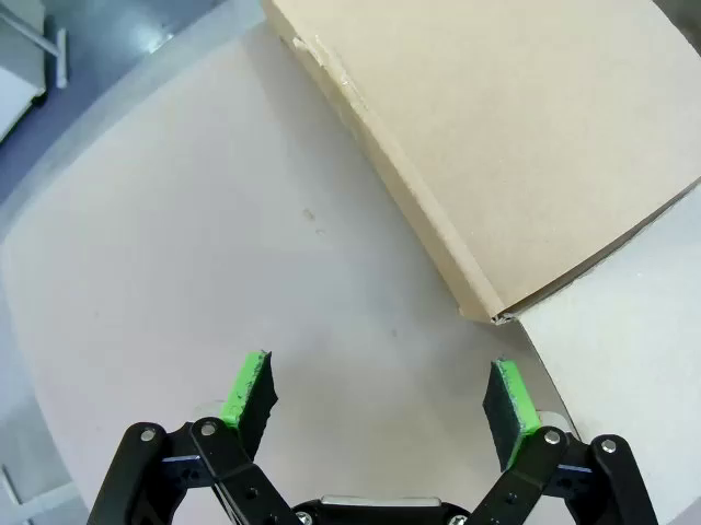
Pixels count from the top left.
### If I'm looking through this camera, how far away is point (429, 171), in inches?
5.5in.

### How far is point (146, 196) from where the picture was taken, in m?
0.278m.

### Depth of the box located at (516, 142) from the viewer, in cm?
13.5cm.

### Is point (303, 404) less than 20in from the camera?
Yes.

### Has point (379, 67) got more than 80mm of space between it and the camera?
Yes.

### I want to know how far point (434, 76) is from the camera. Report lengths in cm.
14.3cm.

